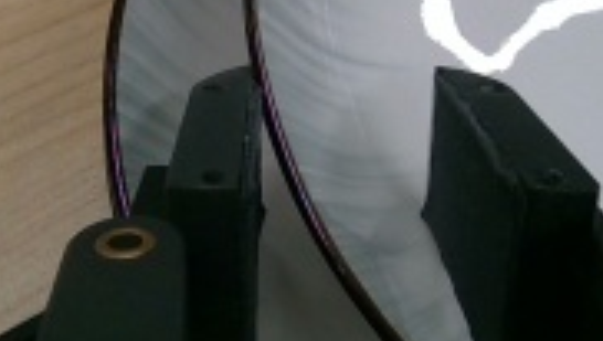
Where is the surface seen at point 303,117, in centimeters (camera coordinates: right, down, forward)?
(0.0, -1.0, 12.7)

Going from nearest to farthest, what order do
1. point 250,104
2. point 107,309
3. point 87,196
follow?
1. point 107,309
2. point 250,104
3. point 87,196

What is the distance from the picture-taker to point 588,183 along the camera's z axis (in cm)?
7.4

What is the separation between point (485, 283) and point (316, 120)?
0.053m

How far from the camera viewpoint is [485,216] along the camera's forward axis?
0.082 m

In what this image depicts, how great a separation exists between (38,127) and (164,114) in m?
0.042

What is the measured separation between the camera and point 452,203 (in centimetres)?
9.4

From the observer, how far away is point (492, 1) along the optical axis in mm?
163

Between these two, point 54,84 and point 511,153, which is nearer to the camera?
point 511,153

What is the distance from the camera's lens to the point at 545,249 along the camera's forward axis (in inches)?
2.96

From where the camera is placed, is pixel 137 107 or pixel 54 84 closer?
pixel 137 107

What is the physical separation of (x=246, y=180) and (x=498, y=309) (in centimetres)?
3.0

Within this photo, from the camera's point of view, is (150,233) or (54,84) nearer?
(150,233)

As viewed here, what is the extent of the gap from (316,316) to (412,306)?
0.065 feet

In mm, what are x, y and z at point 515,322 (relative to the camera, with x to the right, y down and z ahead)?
(23, 16, 79)

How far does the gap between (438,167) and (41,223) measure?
73mm

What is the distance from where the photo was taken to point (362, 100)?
0.138 meters

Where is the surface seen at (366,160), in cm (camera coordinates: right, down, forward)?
(1.1, -0.2, 13.0)

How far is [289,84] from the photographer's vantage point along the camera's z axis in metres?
0.129

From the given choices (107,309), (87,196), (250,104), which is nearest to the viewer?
(107,309)

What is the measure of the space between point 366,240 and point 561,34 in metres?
0.079

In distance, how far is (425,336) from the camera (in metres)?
0.108

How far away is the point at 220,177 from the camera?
0.245 ft
